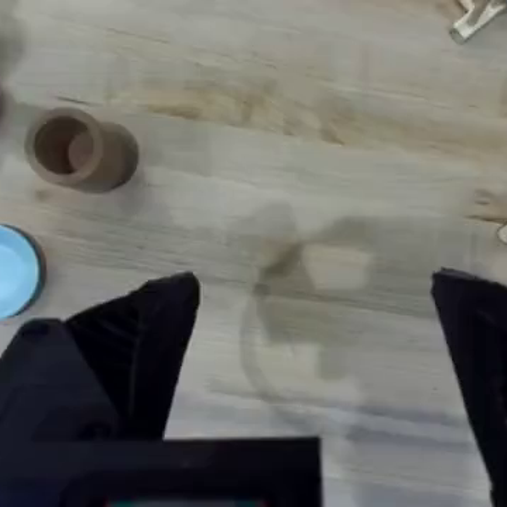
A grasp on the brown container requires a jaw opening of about 5 cm.
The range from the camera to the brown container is 42 cm.
